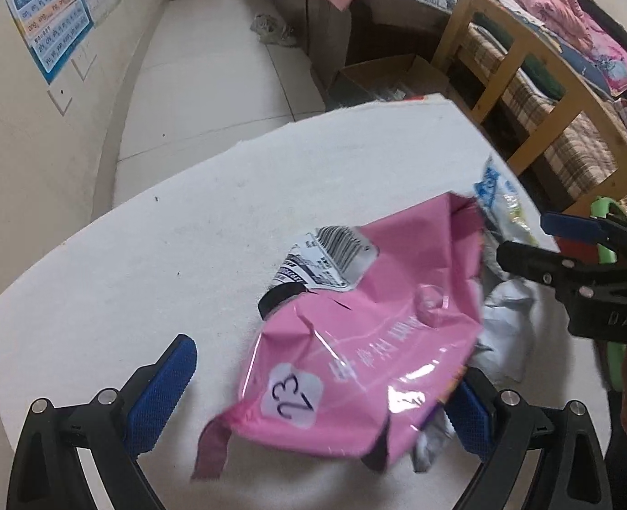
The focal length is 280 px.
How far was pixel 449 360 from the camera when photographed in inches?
3.07

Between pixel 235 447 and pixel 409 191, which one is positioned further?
pixel 409 191

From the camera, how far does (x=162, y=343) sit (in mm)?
141

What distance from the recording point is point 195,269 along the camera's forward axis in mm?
158

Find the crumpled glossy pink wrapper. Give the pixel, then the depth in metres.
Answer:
(369, 342), 0.079 metres

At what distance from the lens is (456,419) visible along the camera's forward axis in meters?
0.076

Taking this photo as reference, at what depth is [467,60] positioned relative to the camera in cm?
51.4

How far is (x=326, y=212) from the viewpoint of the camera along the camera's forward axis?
17.8cm

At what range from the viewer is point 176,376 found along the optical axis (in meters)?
0.089

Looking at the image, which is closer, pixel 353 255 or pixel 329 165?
pixel 353 255

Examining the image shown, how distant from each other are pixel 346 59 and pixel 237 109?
395 millimetres

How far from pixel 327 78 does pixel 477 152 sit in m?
0.705

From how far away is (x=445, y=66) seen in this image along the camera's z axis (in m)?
0.591

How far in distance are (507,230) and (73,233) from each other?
0.750m

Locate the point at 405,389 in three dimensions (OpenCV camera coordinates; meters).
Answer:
(0.027, 0.038, 0.071)

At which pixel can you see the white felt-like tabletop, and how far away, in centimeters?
(173, 246), 16.2 centimeters

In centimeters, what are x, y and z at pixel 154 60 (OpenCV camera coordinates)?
(-73.2, -91.2, 91.6)

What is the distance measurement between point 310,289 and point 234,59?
3.935 feet

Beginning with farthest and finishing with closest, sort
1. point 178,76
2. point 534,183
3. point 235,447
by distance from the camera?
point 178,76 → point 534,183 → point 235,447
